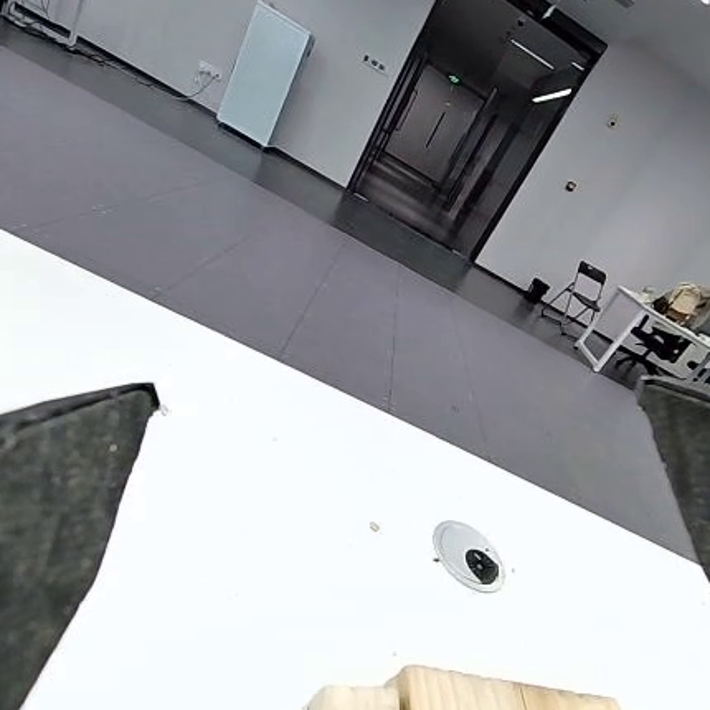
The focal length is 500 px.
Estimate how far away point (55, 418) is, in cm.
6.8
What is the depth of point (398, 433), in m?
0.45
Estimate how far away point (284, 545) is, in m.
0.29
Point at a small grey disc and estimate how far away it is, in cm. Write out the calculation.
Pixel: (466, 553)
Edges: (438, 525), (500, 587)
Size in pixels = sqrt((500 - 438)^2 + (587 - 525)^2) = 88 px
True size ≈ 6.1 cm
Distance = focal length * true size / size in pixels = 500 * 6.1 / 88 = 34.7 cm
